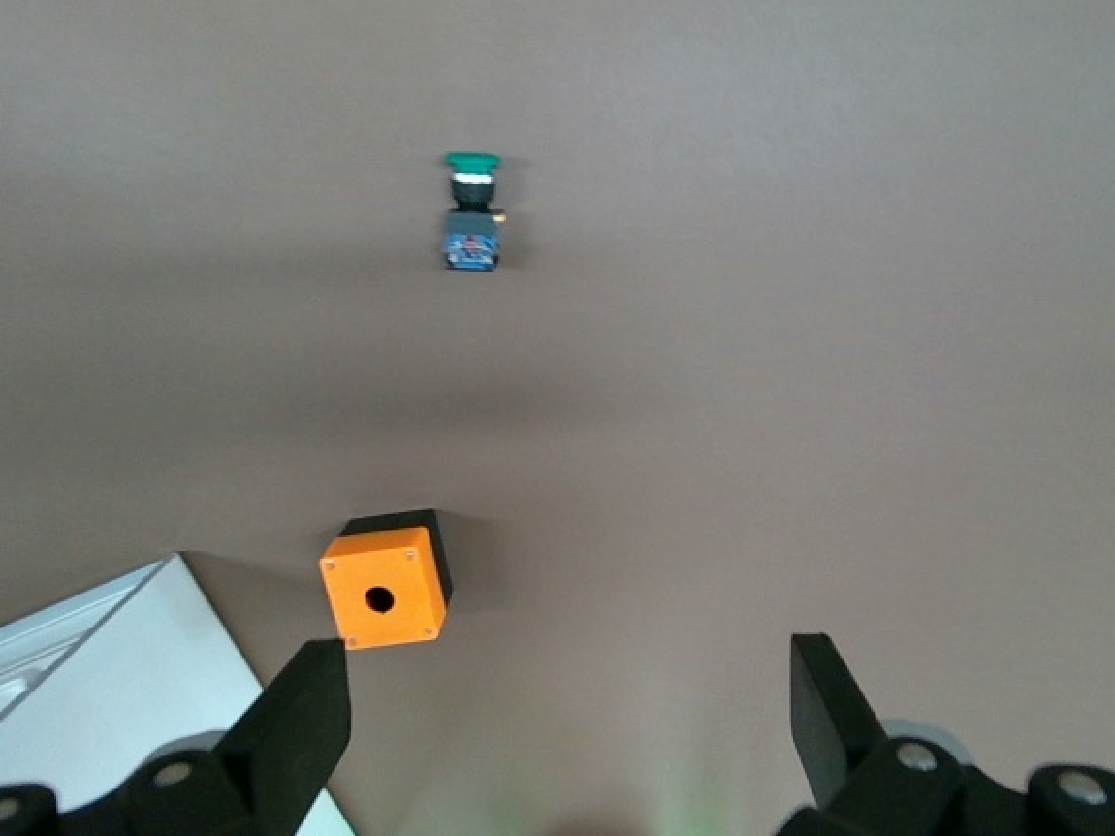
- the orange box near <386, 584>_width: 0.087 meters
